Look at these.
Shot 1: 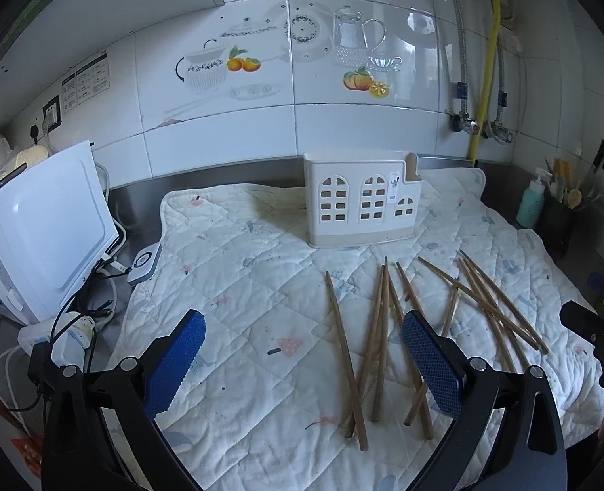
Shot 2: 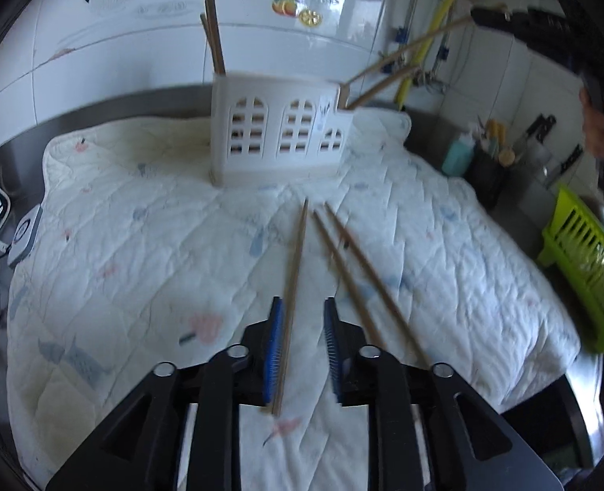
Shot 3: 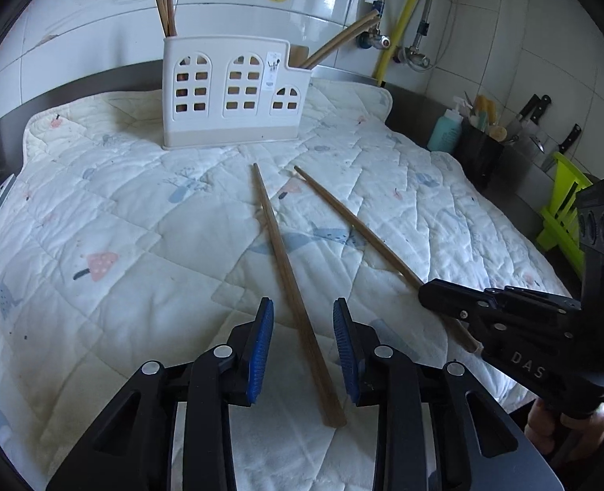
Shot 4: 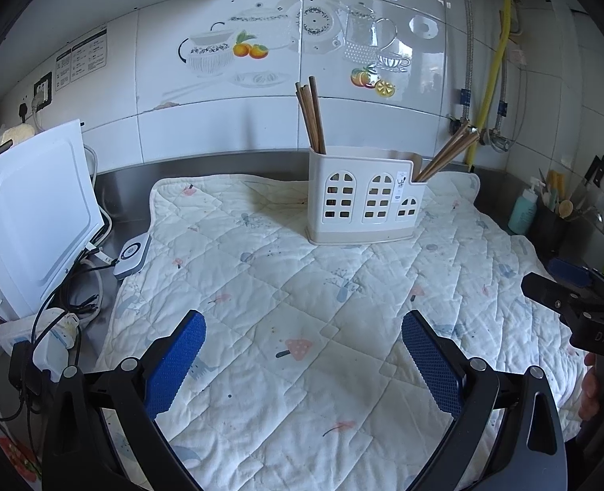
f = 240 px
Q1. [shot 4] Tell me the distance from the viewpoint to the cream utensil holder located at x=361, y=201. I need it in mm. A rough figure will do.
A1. 346 mm

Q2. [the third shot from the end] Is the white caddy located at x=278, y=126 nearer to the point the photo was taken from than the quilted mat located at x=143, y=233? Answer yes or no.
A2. no

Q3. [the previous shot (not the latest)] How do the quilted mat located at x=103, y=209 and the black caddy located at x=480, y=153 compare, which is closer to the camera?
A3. the quilted mat

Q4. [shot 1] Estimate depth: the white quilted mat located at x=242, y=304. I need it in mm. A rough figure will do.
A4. 297 mm

